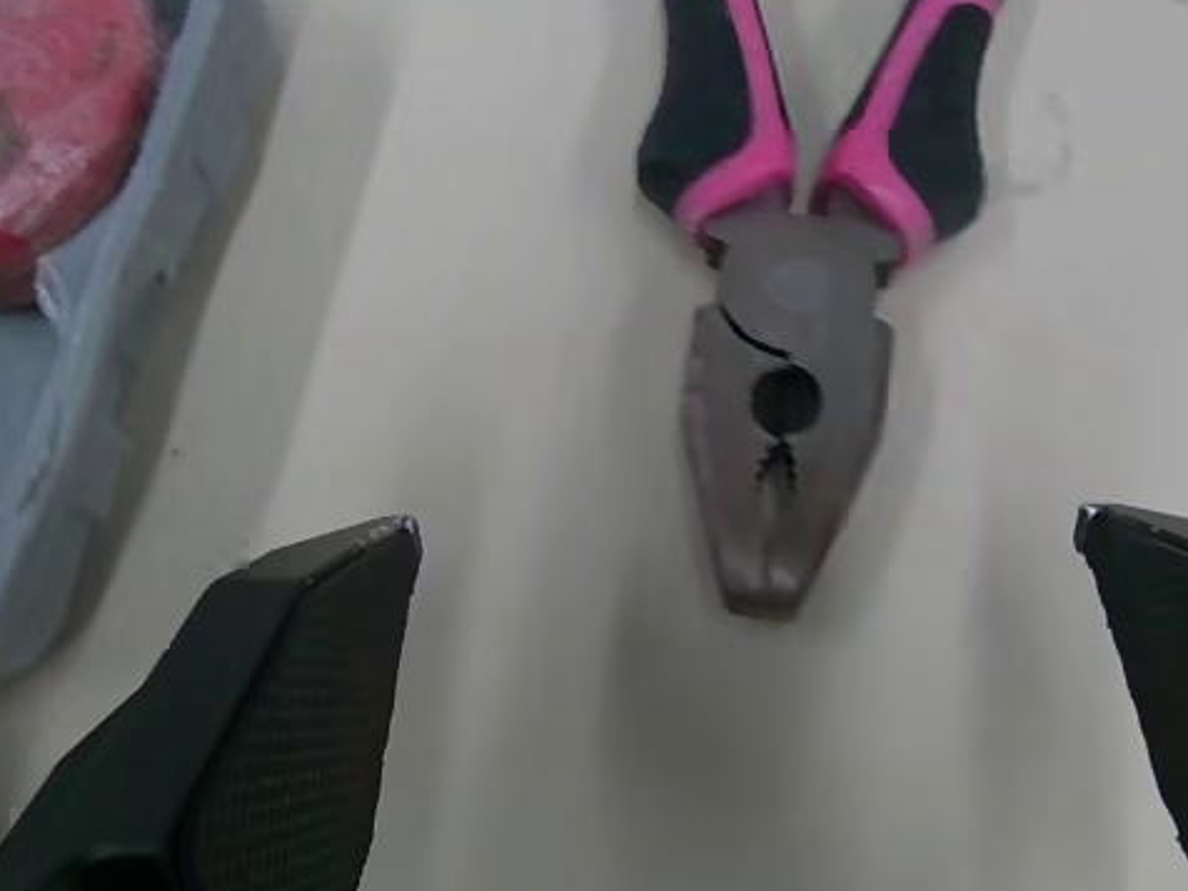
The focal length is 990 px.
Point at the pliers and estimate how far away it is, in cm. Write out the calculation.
Location: (797, 388)
Edges: (660, 209), (937, 239)
Span in the image = √((937 − 660)² + (239 − 209)²) = 279 px
Physical span ≈ 4.0 cm
Distance = focal length × physical span / span in the image = 990 × 4.0 / 279 = 14.2 cm
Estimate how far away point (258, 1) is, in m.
0.15
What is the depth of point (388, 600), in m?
0.09
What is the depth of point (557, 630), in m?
0.14
